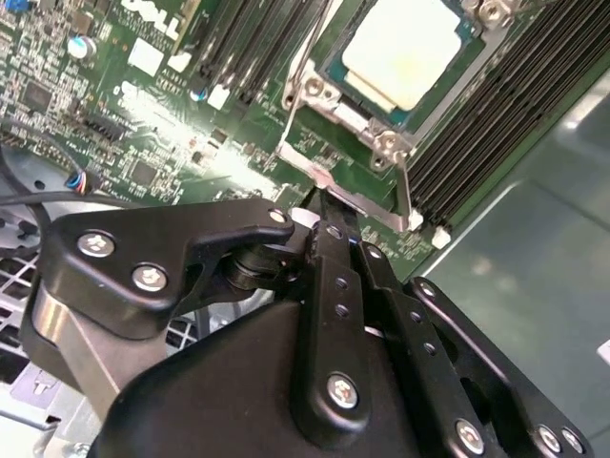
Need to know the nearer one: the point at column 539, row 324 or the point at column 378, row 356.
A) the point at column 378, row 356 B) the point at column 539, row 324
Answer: A)
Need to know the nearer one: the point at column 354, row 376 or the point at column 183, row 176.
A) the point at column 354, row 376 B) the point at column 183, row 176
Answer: A)
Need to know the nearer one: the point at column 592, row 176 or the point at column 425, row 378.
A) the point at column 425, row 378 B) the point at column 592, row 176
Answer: A)
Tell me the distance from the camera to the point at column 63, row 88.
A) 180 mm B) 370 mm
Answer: A)
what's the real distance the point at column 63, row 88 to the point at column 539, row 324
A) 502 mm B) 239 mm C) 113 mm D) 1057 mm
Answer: B)
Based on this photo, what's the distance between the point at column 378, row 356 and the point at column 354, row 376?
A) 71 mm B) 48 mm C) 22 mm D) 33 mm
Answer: C)
